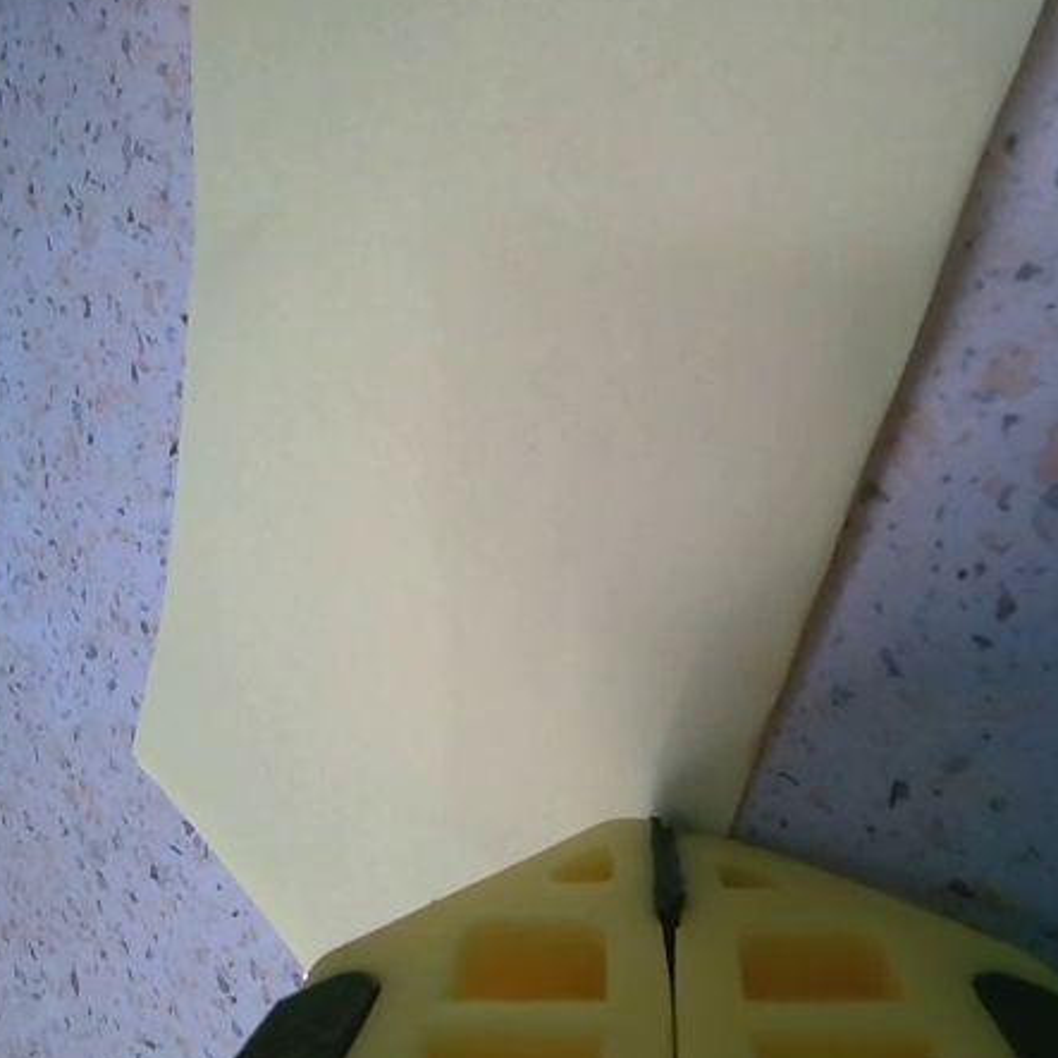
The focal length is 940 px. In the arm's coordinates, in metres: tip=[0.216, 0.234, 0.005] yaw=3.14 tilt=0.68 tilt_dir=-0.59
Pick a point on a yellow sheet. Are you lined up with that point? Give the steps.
Yellow sheet: at (574, 225)
Going straight down, the gripper lands at: (678, 872)
Offset right in the image ≈ -0.009 m
Offset up in the image ≈ 0.064 m
Image right, in the arm's axes = (cos(yaw), sin(yaw)) = (cos(3.14), sin(3.14)) = (-1.000, 0.002)
Image up, in the arm's axes = (-sin(yaw), cos(yaw)) = (-0.002, -1.000)
Move = offset right · image right + offset up · image up = -0.009 · (-1.000, 0.002) + 0.064 · (-0.002, -1.000) = (0.009, -0.064) m
New position = tip + move = (0.216, 0.234) + (0.009, -0.064) = (0.225, 0.170) m
Length of the move = √(0.009² + (-0.064)²) = 0.065 m
Lined up (within 0.02 m)? 0.065 ≥ 0.02, so no
